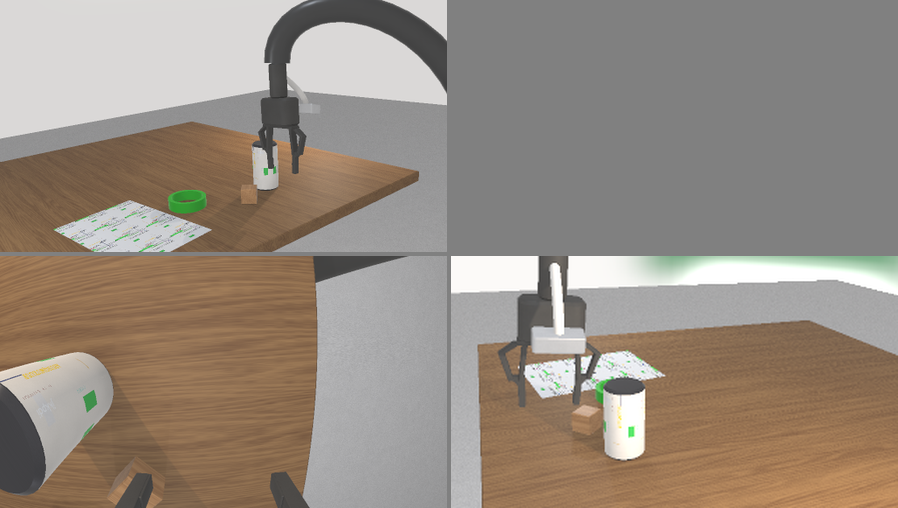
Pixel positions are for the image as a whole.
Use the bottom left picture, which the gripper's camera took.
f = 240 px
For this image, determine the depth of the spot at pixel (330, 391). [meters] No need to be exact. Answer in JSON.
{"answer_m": 0.92}

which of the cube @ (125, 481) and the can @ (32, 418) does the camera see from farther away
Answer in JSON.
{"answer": "cube"}

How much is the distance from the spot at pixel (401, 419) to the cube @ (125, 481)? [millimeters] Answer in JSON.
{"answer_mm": 1351}

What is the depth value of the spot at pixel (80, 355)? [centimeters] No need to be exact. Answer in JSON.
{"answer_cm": 17}

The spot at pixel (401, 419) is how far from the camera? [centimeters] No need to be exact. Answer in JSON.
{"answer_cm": 103}

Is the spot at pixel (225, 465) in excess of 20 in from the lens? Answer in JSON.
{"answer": false}

